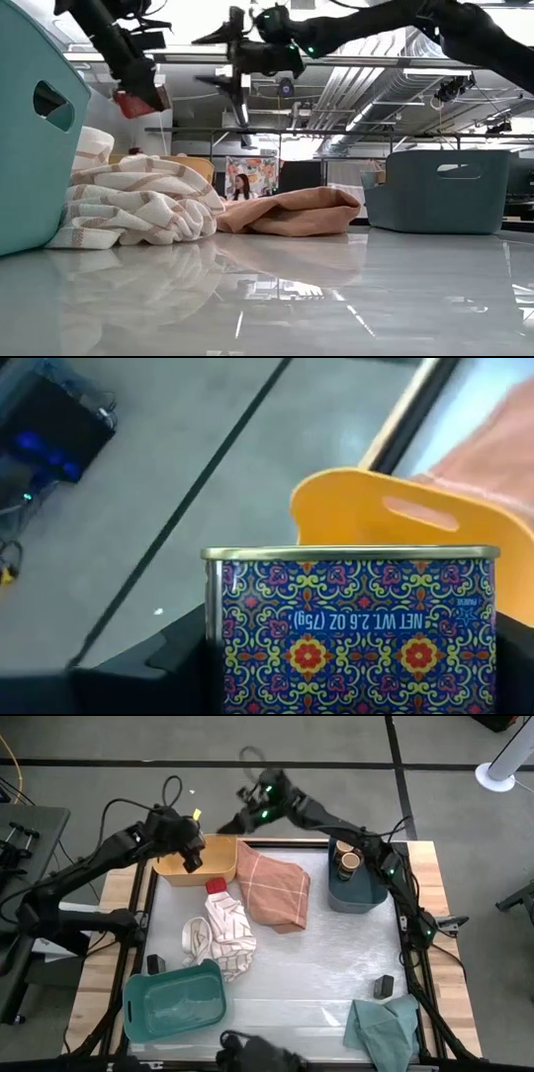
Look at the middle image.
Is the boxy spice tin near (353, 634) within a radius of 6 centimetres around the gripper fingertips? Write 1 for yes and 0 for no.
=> 1
